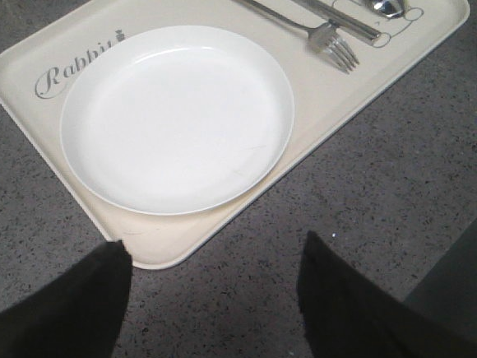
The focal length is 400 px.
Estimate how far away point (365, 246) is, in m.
0.274
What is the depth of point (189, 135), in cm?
32.6
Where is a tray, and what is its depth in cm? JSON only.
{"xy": [31, 76], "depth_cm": 37.6}
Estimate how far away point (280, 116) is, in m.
0.319
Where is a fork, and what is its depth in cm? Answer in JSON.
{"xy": [326, 40], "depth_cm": 36.5}
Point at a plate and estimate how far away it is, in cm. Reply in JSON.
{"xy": [178, 118], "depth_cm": 33.5}
